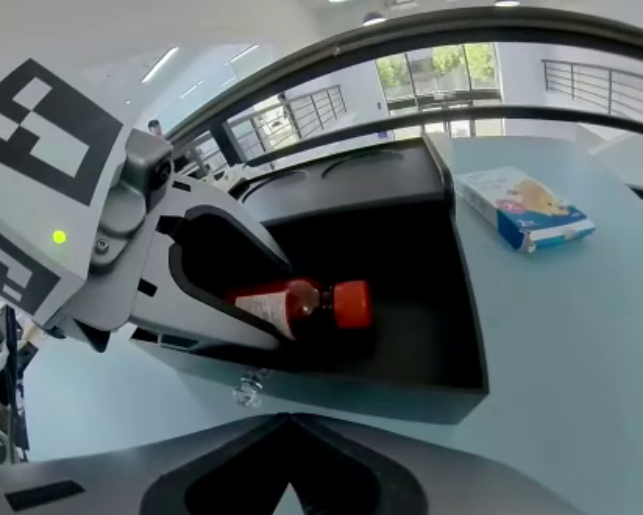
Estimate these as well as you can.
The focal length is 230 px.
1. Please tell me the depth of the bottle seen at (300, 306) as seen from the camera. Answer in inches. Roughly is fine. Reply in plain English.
The bottle seen at (300, 306) is at a depth of 6 inches.
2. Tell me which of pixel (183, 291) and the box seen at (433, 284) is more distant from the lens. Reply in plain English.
Depth comparison of pixel (183, 291) and the box seen at (433, 284): the farther is the box seen at (433, 284).
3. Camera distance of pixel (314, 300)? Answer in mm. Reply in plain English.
In this image, the depth of pixel (314, 300) is roughly 147 millimetres.
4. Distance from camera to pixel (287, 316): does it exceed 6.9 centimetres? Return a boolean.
True
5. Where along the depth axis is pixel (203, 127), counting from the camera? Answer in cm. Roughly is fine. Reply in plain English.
From the lens, pixel (203, 127) is about 68 centimetres away.
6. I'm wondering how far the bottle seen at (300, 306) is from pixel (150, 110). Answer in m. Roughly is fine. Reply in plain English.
Measured point to point, pixel (150, 110) and the bottle seen at (300, 306) are 6.29 metres apart.
